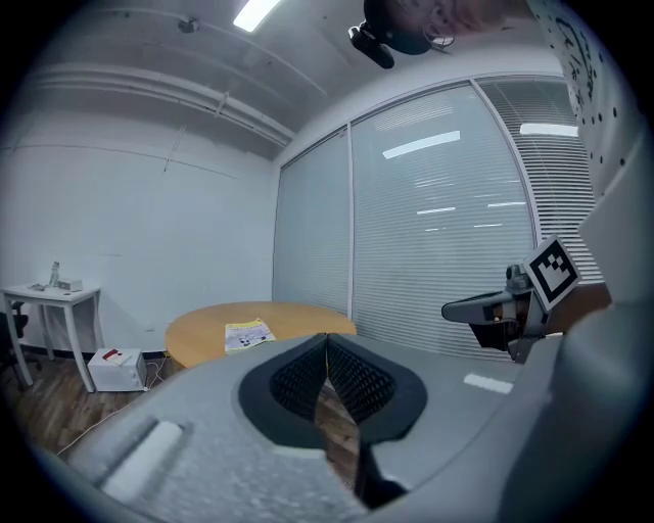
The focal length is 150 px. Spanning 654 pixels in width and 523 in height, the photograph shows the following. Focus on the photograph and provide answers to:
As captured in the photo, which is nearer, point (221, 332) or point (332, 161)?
point (221, 332)

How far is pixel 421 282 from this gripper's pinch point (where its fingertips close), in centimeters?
88.6

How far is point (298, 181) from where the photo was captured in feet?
5.573

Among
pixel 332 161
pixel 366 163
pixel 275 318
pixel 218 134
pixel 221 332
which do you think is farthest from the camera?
pixel 218 134

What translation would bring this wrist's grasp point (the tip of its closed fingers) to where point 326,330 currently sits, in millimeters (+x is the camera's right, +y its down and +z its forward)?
(-12, 304, 624)

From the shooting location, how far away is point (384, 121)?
1004 millimetres

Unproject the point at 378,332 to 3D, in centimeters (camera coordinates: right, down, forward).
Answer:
(34.2, 48.8, 94.4)

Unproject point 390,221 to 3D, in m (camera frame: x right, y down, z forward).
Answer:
(0.420, -0.255, 0.962)

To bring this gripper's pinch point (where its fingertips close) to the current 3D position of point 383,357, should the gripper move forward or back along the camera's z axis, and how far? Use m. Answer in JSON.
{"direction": "back", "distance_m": 0.037}

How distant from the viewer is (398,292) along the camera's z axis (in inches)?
35.25

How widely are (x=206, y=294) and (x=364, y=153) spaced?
7.126 feet

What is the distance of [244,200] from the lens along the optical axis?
189.5 cm

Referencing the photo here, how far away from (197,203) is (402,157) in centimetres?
212.5

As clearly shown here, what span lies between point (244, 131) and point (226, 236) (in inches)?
68.99

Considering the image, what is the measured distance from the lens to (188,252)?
54.15 inches

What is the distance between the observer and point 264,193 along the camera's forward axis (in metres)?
2.121

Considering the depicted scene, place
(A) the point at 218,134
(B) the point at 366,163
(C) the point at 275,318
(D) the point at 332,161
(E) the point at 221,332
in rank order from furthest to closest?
(A) the point at 218,134 > (D) the point at 332,161 > (B) the point at 366,163 > (C) the point at 275,318 > (E) the point at 221,332

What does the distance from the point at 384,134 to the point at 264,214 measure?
1804 mm

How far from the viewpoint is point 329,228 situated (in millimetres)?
1318

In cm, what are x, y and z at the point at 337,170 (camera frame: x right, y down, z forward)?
(9.7, -83.4, 131.5)

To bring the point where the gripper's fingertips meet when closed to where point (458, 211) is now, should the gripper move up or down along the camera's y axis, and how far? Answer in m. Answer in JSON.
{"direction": "up", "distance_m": 0.321}

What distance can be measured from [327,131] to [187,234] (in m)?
1.937

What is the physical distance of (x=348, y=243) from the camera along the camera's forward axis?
1171mm

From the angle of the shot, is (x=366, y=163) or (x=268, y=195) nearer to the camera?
(x=366, y=163)

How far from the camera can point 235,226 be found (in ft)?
5.905

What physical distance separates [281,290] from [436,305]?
1503 millimetres

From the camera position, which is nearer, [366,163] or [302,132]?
[366,163]
